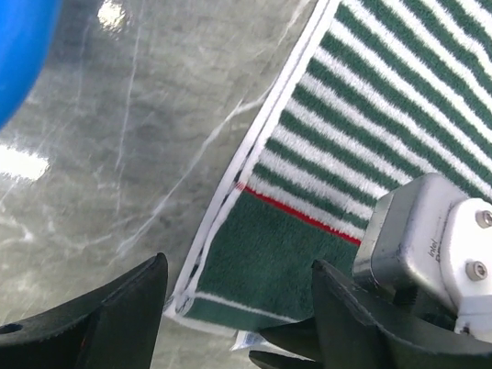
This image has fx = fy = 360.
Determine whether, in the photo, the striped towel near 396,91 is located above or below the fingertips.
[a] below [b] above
b
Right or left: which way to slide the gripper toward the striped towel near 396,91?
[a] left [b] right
b
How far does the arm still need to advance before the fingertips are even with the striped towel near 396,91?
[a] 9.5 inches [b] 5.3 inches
b
